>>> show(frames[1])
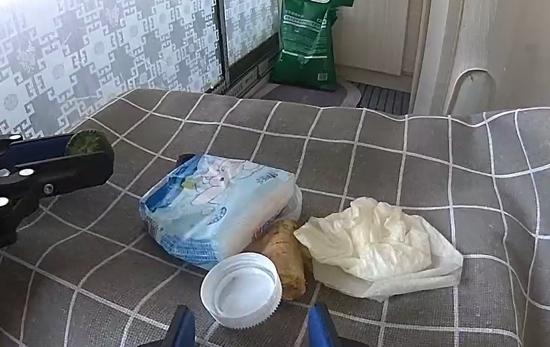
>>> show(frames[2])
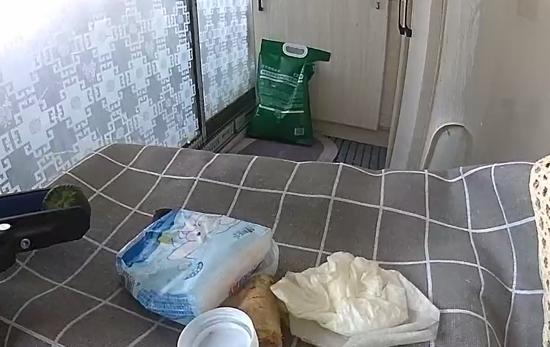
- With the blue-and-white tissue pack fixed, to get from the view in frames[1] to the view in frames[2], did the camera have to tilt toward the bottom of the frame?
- No
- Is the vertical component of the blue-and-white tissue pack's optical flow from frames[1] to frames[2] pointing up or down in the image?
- Down
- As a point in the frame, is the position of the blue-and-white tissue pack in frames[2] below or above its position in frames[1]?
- Below
